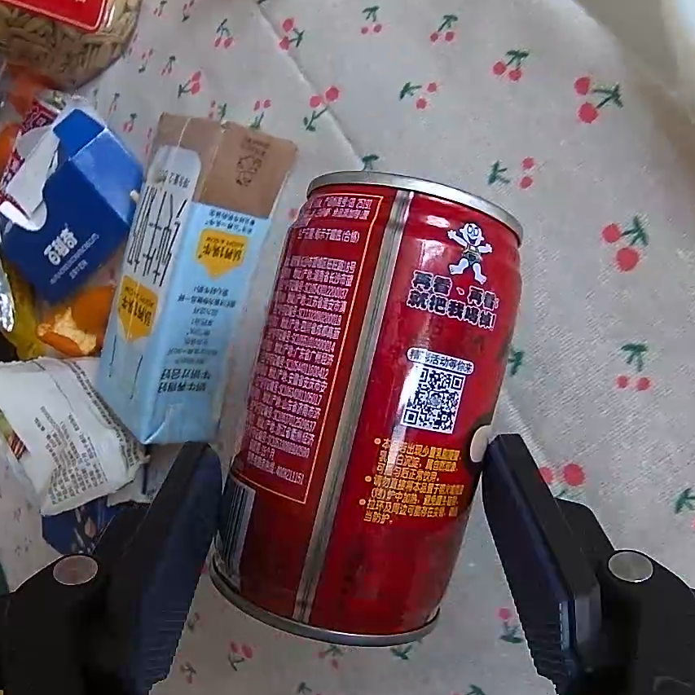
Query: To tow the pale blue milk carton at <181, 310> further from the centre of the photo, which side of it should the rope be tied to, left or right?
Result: left
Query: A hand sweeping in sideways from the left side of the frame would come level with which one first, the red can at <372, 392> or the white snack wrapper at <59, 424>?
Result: the white snack wrapper
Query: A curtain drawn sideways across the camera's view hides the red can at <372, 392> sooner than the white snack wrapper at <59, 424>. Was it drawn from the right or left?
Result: right
